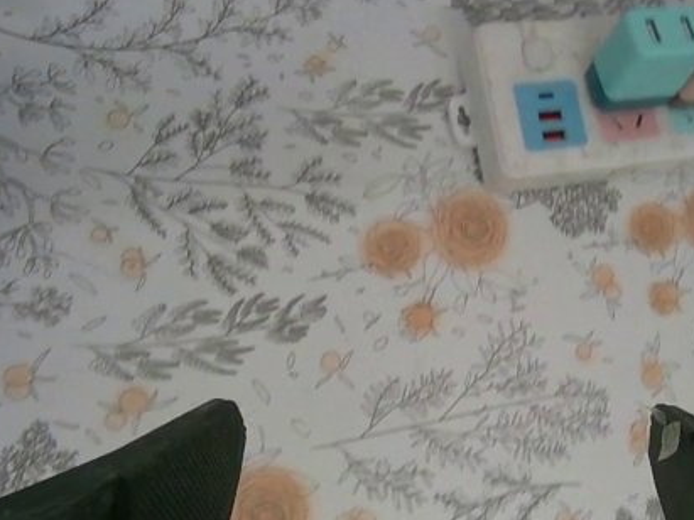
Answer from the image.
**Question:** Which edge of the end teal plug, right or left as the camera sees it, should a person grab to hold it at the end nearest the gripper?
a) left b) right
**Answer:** a

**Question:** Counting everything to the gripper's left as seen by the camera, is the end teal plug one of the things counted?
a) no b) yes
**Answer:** a

